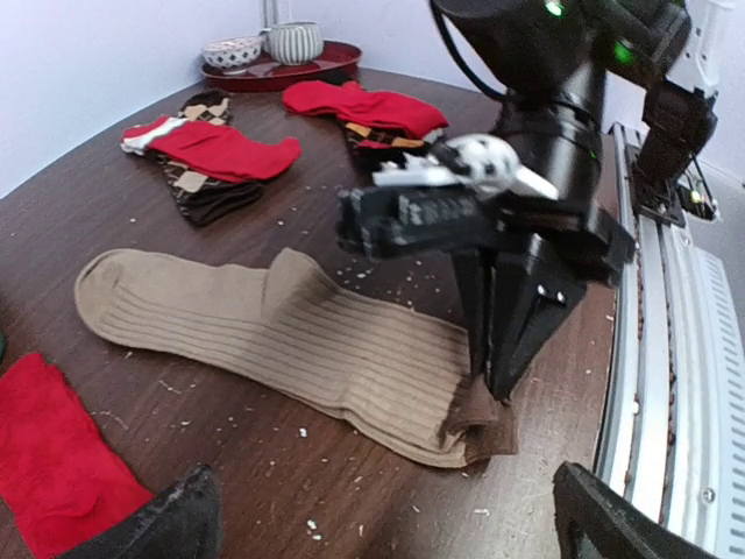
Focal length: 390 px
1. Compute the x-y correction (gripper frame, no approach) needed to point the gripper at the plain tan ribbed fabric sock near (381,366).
left 0.004 metres / down 0.048 metres
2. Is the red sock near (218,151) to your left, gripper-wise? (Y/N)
Y
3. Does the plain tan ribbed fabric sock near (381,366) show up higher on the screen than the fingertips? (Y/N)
Y
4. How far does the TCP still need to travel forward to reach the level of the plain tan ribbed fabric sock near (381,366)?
0.124 metres
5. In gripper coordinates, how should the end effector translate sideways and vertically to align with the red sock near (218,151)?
left 0.179 metres / up 0.064 metres
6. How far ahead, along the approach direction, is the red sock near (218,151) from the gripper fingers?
0.329 metres
